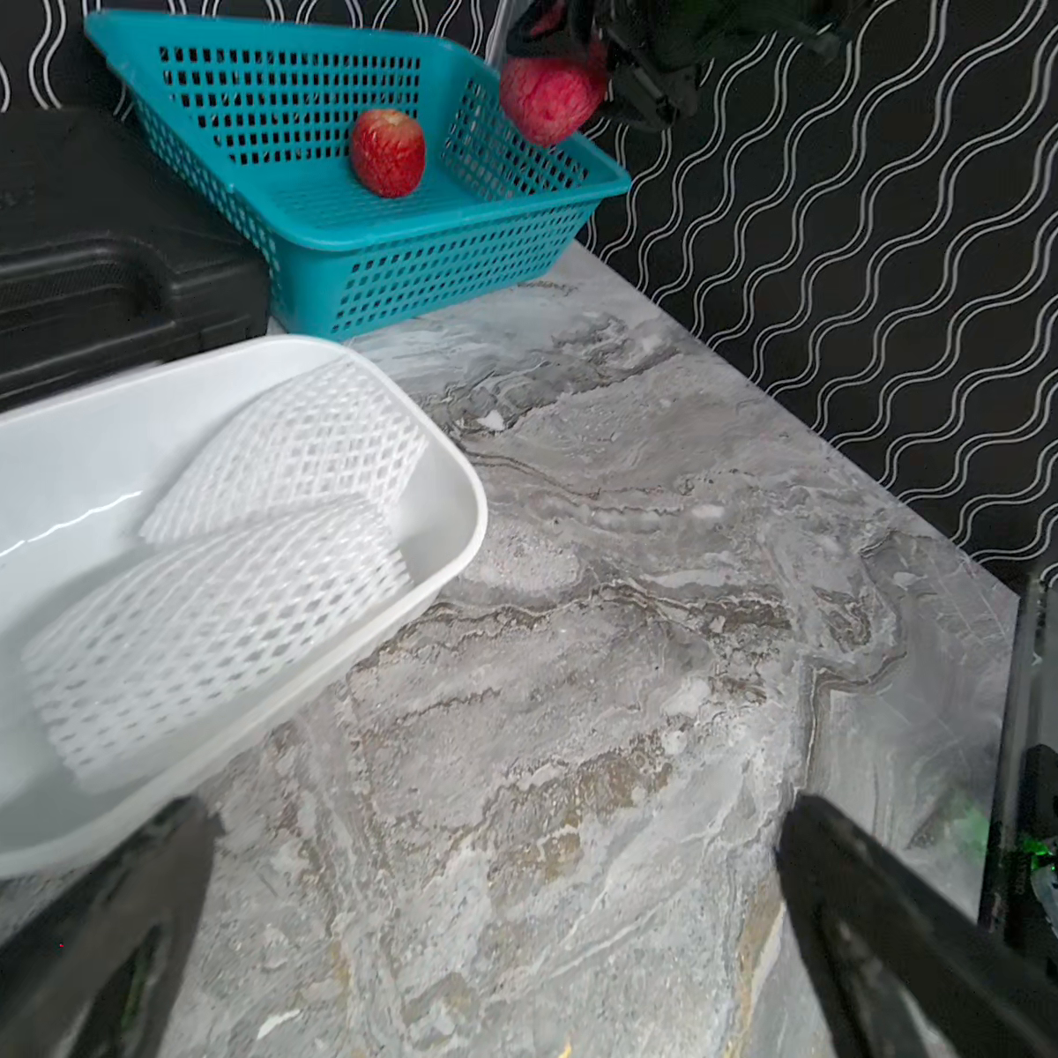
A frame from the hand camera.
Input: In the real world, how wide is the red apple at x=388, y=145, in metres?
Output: 0.068 meters
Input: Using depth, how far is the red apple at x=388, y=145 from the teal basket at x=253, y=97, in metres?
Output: 0.112 meters
